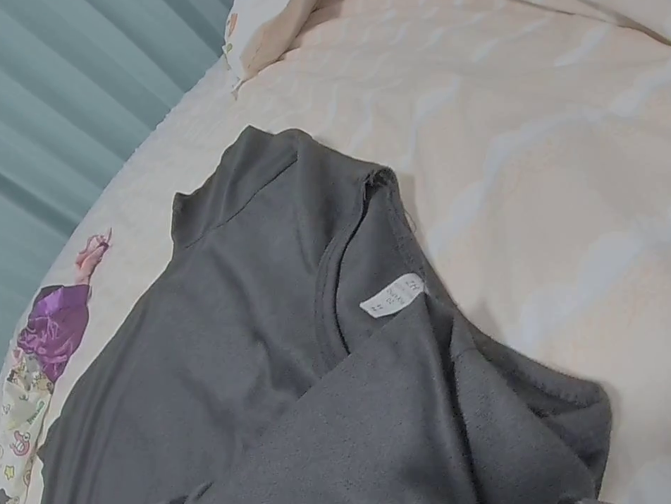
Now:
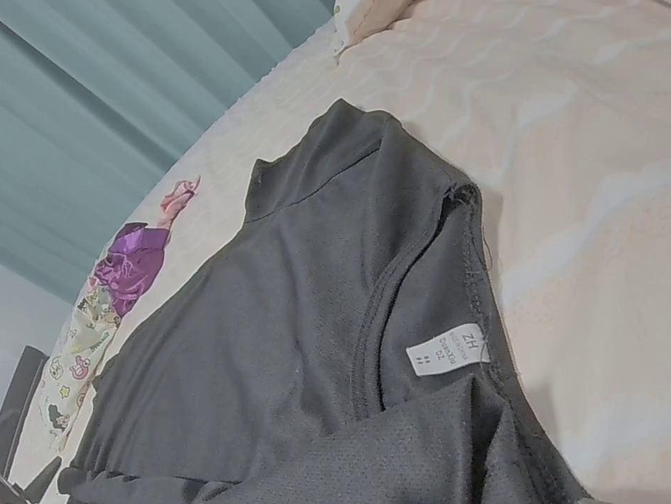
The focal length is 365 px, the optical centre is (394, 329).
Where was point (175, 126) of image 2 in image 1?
[71, 188]
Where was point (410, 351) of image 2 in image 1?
[363, 304]
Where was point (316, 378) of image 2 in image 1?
[281, 356]
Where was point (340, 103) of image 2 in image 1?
[250, 130]
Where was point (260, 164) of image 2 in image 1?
[180, 198]
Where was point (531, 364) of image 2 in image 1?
[466, 293]
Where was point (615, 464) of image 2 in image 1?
[553, 339]
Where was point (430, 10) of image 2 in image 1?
[317, 38]
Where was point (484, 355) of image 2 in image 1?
[427, 290]
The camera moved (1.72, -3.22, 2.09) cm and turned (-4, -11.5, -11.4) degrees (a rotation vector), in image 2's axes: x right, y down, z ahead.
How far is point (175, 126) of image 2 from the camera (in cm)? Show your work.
Same point in image 1: (71, 188)
Lens distortion: too large to triangulate
Depth ≈ 143.6 cm
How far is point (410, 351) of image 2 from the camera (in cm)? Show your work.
Same point in image 1: (363, 304)
Lens distortion: small
Without the rotation = (363, 304) rotated by (4, 11.5, 11.4) degrees = (444, 280)
Shift in y = 280 − 351 = -71 px
Pixels from centre = 280 − 329 = -49 px
Depth = (focal length × move down − pixels from centre × move ahead) ÷ shift = (365 × (-3.22) − (-49) × 2.09) ÷ (-71) = (-1175.3 − (-102.41)) ÷ (-71) = -1072.89 ÷ (-71) = 15.1 cm
